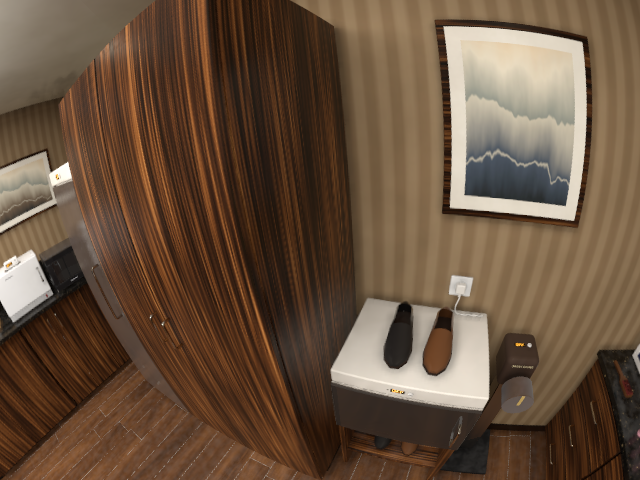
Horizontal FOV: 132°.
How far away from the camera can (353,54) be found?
29.54 inches

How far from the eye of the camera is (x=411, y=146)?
2.669 ft

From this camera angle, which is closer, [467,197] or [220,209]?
[220,209]

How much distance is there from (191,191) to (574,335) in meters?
1.441

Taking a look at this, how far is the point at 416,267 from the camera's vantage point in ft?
3.239

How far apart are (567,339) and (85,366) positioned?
10.013 ft

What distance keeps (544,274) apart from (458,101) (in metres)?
0.671

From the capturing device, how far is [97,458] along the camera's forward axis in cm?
103.5

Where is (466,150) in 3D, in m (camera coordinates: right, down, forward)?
(0.438, -0.267, 0.724)

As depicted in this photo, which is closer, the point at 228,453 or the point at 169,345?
the point at 169,345

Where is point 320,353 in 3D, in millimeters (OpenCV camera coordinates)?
(2, 370, 856)

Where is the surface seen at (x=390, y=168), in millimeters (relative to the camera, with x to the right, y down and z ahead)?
(232, -235, 875)

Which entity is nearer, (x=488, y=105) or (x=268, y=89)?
(x=268, y=89)

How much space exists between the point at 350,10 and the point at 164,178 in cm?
76.1

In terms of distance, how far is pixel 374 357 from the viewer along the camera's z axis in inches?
32.80

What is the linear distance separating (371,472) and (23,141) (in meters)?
3.420

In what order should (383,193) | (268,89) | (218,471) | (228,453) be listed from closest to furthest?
(268,89) < (383,193) < (218,471) < (228,453)

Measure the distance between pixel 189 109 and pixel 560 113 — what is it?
0.946 metres

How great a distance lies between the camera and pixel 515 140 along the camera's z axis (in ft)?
2.102

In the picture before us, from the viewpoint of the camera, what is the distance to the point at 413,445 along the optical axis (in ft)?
3.383

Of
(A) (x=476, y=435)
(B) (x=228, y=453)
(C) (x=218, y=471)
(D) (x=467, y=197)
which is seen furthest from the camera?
(B) (x=228, y=453)

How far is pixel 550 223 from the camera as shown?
682 millimetres

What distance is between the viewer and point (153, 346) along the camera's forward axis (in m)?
1.071
